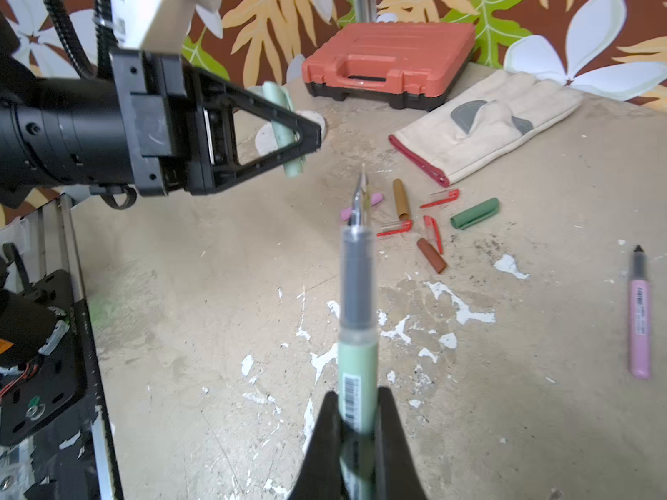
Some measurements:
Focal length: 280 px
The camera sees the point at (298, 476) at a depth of 6 cm.
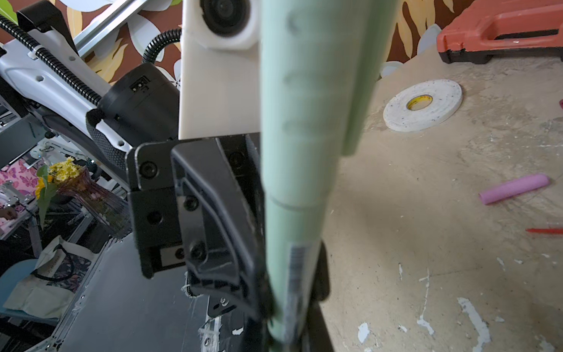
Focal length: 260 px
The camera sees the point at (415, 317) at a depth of 26 cm.
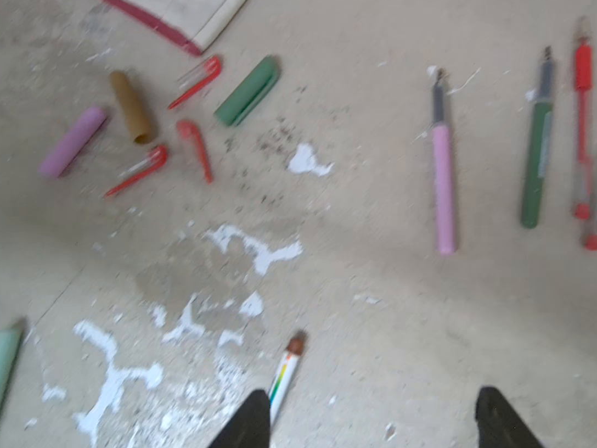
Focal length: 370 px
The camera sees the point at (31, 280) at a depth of 30 cm.
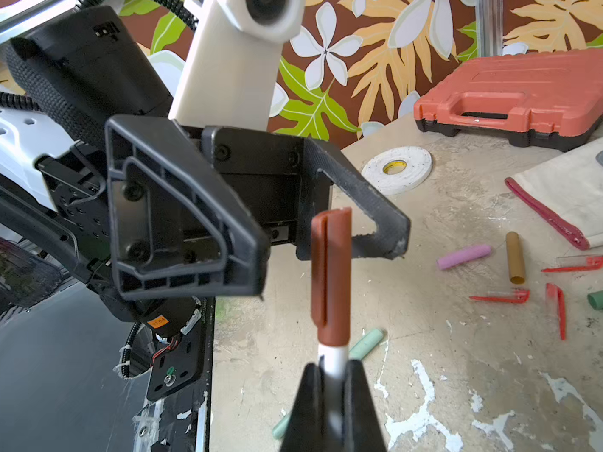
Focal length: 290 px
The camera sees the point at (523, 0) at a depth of 52 cm.
